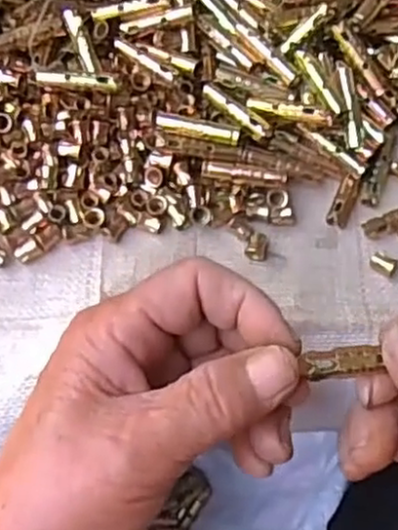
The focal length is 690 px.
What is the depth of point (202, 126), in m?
0.318
